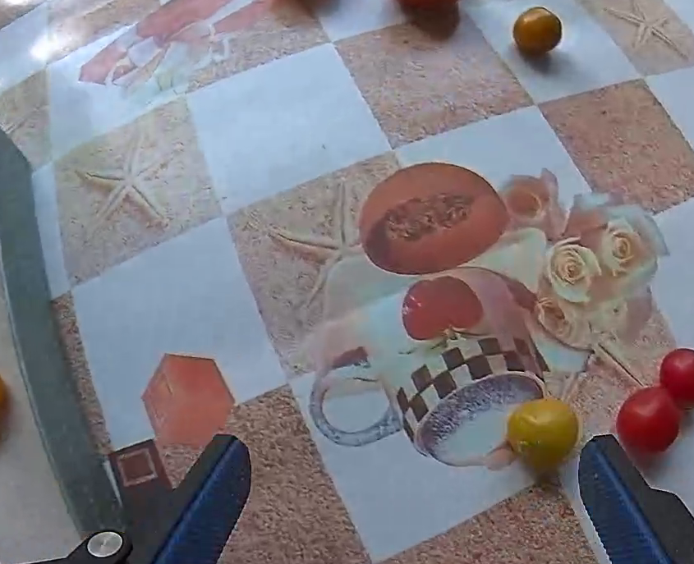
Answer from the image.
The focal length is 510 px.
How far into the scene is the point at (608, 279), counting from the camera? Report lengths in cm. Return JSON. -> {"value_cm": 16.5}
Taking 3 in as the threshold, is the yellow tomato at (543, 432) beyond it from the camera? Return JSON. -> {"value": true}
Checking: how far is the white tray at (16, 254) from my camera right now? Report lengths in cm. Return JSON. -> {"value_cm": 14.8}
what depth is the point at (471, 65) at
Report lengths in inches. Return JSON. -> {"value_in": 7.8}
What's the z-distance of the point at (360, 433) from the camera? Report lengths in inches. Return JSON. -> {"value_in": 6.0}
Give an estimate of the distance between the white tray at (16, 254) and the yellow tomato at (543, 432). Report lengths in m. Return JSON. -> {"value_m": 0.180}
